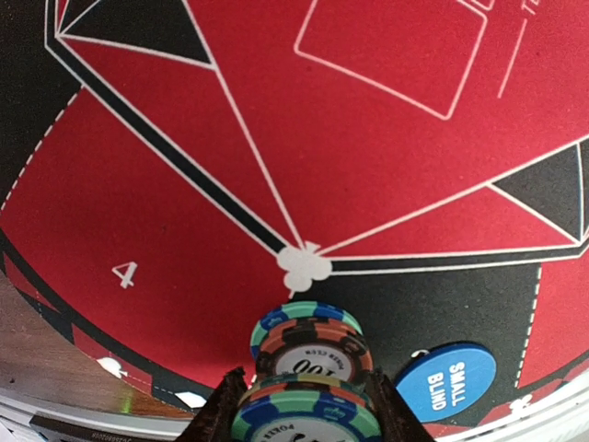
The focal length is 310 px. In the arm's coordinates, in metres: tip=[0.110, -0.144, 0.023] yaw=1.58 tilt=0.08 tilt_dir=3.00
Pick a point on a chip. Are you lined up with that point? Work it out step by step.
Chip: pixel (311, 347)
Spot straight below the gripper: (306, 357)
Offset right in the picture ≈ 0.001 m
Offset up in the picture ≈ 0.016 m
Picture right, in the arm's axes = (cos(yaw), sin(yaw)) = (cos(1.58), sin(1.58)) = (-0.009, 1.000)
Picture up, in the arm's axes = (-sin(yaw), cos(yaw)) = (-1.000, -0.009)
Move = offset right × picture right + offset up × picture up = 0.001 × (-0.009, 1.000) + 0.016 × (-1.000, -0.009) = (-0.016, 0.001) m
Target = tip + move = (0.110, -0.144) + (-0.016, 0.001) = (0.094, -0.143) m
Distance to move = √((-0.016)² + 0.001²) = 0.016 m
Lined up (within 0.02 m)? 0.016 < 0.02, so yes
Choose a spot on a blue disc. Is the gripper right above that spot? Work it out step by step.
Blue disc: pixel (451, 378)
Spot straight below the gripper: (306, 357)
Offset right in the picture ≈ 0.060 m
Offset up in the picture ≈ -0.015 m
Picture right, in the arm's axes = (cos(yaw), sin(yaw)) = (cos(1.58), sin(1.58)) = (-0.009, 1.000)
Picture up, in the arm's axes = (-sin(yaw), cos(yaw)) = (-1.000, -0.009)
Move = offset right × picture right + offset up × picture up = 0.060 × (-0.009, 1.000) + (-0.015) × (-1.000, -0.009) = (0.014, 0.060) m
Target = tip + move = (0.110, -0.144) + (0.014, 0.060) = (0.124, -0.084) m
Distance to move = √(0.014² + 0.060²) = 0.062 m
Lined up (within 0.02 m)? 0.062 ≥ 0.02, so no
